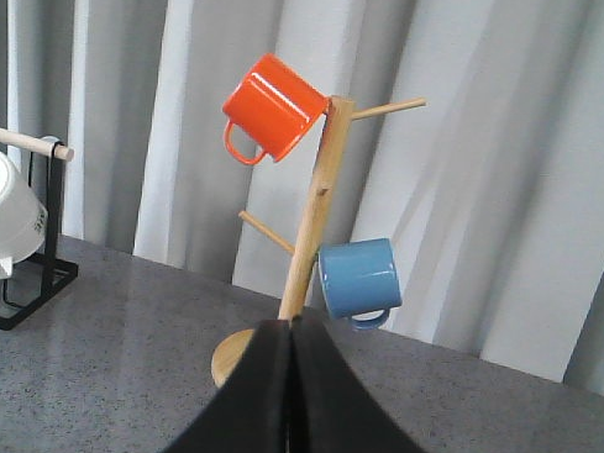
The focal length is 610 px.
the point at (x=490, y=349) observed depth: 73.6 cm.
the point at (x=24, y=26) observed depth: 69.6 cm.
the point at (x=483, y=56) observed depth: 60.5 cm.
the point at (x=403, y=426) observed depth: 59.7 cm.
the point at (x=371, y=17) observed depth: 63.2 cm.
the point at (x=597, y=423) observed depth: 66.9 cm.
